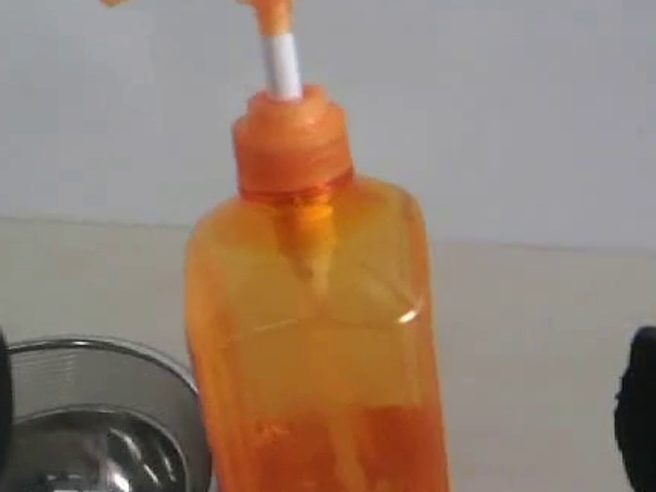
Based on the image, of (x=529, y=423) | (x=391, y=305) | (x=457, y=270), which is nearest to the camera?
(x=391, y=305)

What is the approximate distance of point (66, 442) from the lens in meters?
0.367

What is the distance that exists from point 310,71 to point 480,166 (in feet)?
0.498

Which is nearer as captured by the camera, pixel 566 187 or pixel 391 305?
pixel 391 305

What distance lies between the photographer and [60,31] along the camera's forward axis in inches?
25.46

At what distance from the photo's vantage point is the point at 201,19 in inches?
23.48

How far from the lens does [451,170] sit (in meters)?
0.586

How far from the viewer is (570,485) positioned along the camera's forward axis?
0.387 metres

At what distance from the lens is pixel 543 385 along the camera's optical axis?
46.0 centimetres

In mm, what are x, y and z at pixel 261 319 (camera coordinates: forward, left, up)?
(215, 19, -21)

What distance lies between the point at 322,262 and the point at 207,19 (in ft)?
1.426

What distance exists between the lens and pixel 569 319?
52.0cm

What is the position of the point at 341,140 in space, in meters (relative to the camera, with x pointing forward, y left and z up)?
(0.224, -0.004, 0.032)

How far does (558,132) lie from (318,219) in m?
0.372

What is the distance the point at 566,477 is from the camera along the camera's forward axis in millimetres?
393

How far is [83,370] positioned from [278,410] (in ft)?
0.762

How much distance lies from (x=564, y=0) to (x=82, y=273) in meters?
0.452

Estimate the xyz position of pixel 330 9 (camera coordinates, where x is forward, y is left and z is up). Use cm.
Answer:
(55.4, -0.2, 17.7)

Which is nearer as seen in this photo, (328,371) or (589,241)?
(328,371)

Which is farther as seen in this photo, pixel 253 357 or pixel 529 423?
pixel 529 423

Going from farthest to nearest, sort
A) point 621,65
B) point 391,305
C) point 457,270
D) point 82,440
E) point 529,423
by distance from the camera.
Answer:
1. point 457,270
2. point 621,65
3. point 529,423
4. point 82,440
5. point 391,305

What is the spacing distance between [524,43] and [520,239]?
0.517 ft

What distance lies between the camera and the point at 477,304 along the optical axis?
54.9 cm
